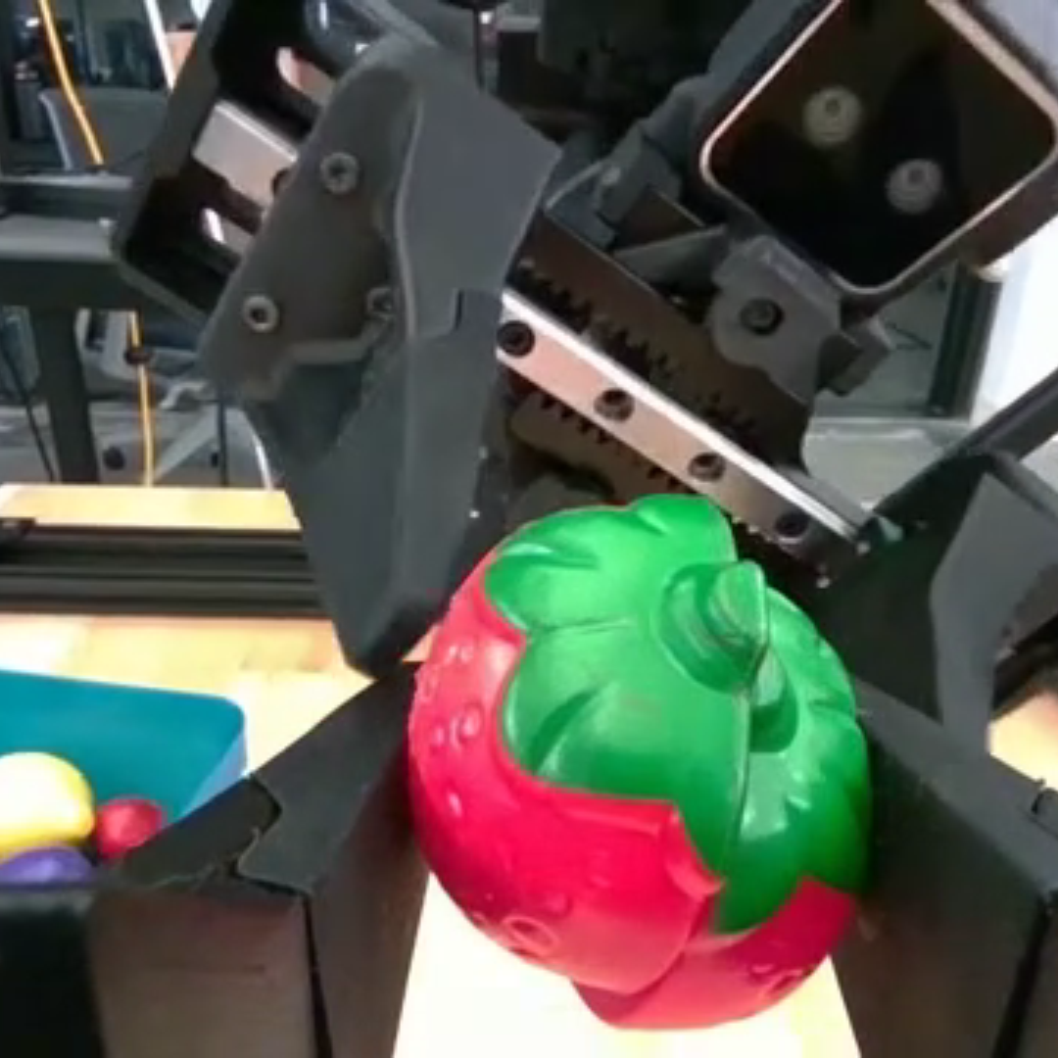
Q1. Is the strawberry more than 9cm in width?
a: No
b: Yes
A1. a: No

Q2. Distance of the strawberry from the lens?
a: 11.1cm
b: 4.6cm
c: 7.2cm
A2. c: 7.2cm

